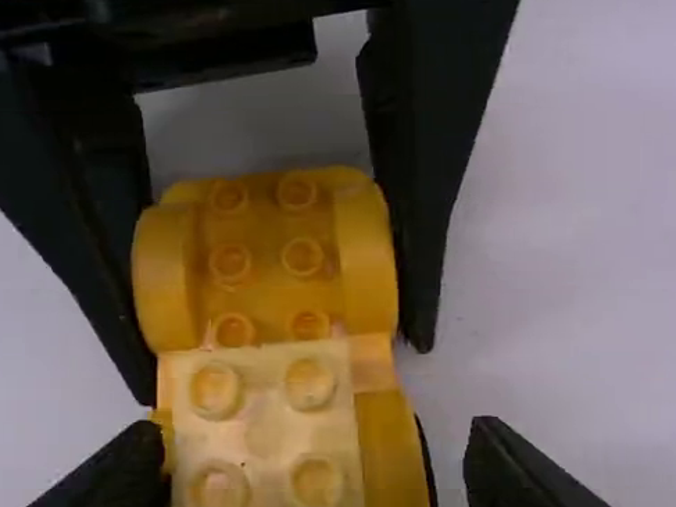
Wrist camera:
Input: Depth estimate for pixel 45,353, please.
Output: About 0.137 meters
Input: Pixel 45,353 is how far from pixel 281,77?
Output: About 0.103 meters
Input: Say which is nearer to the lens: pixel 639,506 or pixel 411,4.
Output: Pixel 411,4
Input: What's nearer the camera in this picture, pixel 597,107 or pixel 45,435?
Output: Pixel 45,435
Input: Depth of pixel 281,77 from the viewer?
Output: About 0.166 meters
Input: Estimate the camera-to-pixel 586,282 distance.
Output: About 0.143 meters
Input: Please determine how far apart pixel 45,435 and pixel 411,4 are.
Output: About 0.126 meters
